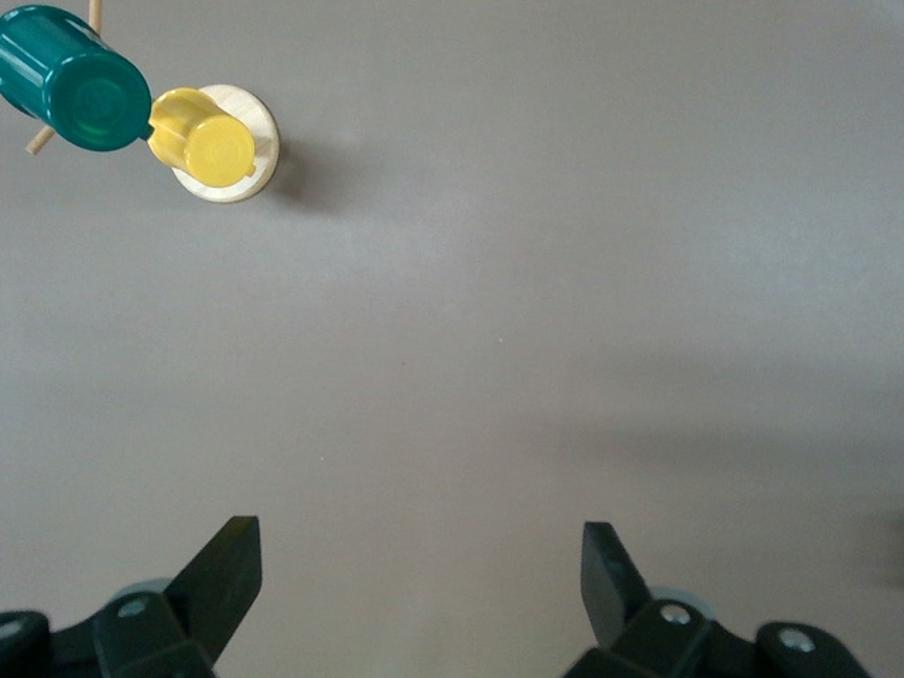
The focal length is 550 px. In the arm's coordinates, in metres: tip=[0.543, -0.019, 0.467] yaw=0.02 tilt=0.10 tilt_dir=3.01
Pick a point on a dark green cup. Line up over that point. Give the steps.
Dark green cup: at (71, 79)
Spot straight below the gripper: (489, 369)
Gap right in the image ≈ -0.286 m
Gap up in the image ≈ 0.241 m
Image right, in the arm's axes = (cos(yaw), sin(yaw)) = (cos(0.02), sin(0.02)) = (1.000, 0.020)
Image up, in the arm's axes = (-sin(yaw), cos(yaw)) = (-0.020, 1.000)
Move = gap right × image right + gap up × image up = -0.286 × (1.000, 0.020) + 0.241 × (-0.020, 1.000) = (-0.291, 0.235) m
New position = tip + move = (0.543, -0.019) + (-0.291, 0.235) = (0.252, 0.216) m
Length of the move = √((-0.291)² + 0.235²) = 0.374 m
Already lined up (within 0.02 m)? 0.374 ≥ 0.02, so no
